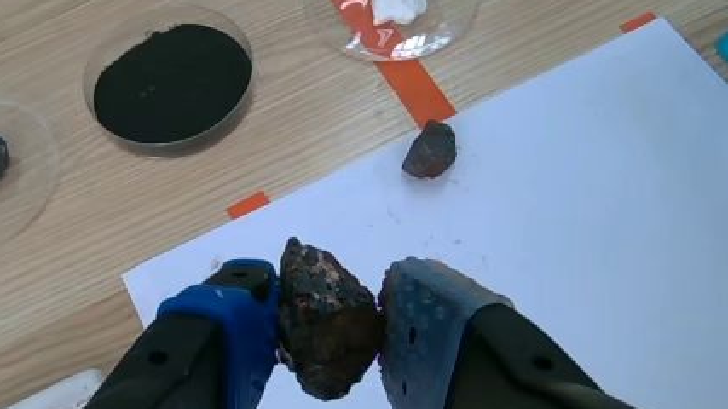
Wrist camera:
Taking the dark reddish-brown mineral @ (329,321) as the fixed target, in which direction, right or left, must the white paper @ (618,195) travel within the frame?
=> left
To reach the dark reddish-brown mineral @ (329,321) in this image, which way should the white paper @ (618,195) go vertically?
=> down
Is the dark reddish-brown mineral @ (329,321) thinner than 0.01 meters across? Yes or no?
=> no
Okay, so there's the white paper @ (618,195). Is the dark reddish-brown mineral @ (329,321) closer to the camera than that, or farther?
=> closer
